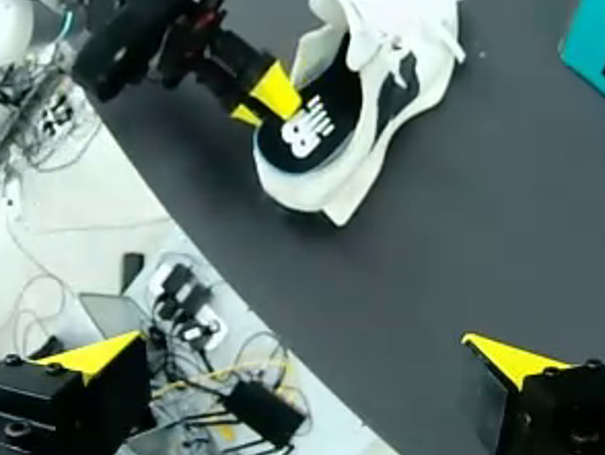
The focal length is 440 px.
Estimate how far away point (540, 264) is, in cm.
35.2
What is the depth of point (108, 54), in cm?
24.8
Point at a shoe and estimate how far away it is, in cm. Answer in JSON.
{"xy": [373, 68], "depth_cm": 33.5}
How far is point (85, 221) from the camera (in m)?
1.49
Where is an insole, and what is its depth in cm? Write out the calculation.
Location: (299, 145)
Endpoints: (298, 91), (349, 139)
Span in pixels = √((349 - 298)² + (139 - 91)²) = 70 px
True span ≈ 5.7 cm
Depth = focal length · true span / span in pixels = 440 · 5.7 / 70 = 35.8 cm
